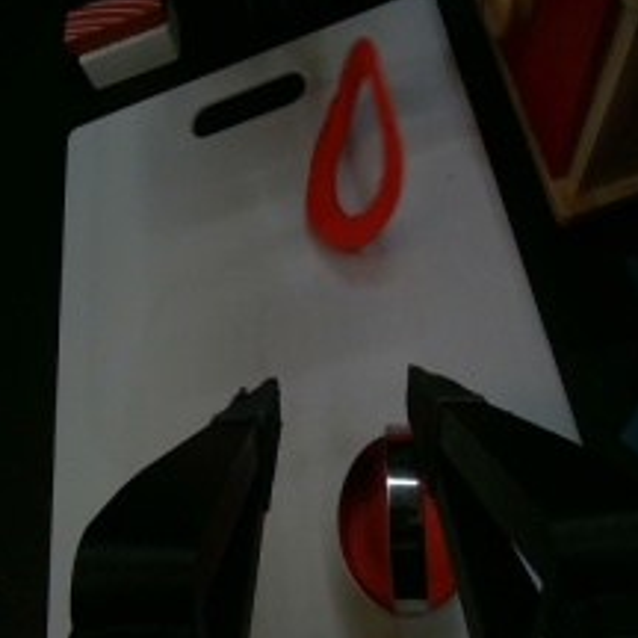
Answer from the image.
- excess range of the surface at (75, 98) relative to the surface at (583, 163) (centimetres): 12.5
- excess range of the surface at (33, 589) relative to the surface at (500, 462) (centimetres): 14.0
- the surface at (367, 352) depth value (centimetres): 23.4
